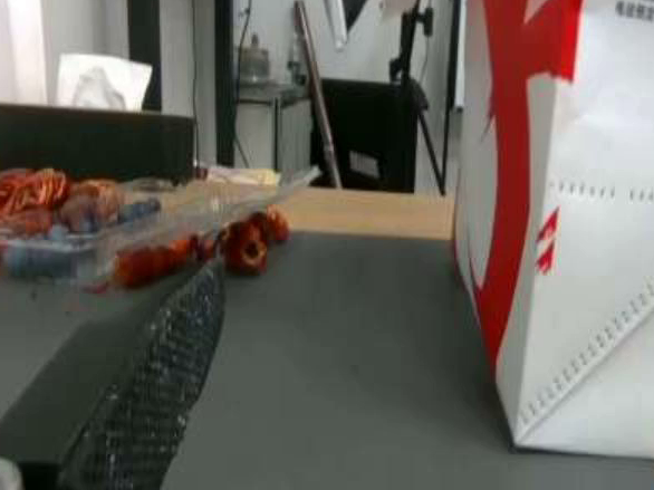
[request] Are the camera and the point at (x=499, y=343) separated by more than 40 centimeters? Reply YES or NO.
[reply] NO
